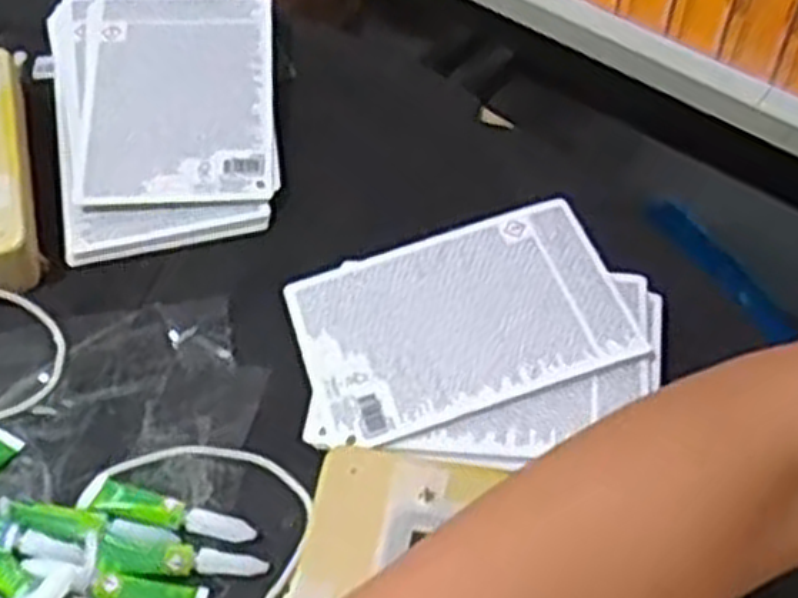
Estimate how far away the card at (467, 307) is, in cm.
56.9
